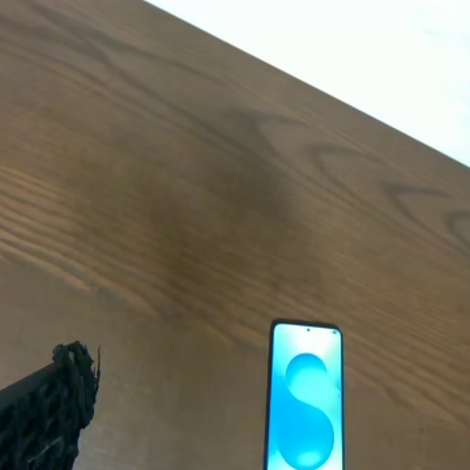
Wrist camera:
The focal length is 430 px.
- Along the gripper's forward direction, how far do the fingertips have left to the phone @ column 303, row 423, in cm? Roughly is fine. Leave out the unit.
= 20
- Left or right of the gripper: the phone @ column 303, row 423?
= right
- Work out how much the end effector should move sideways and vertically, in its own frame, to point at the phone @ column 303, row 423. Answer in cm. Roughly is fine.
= right: 2, down: 25
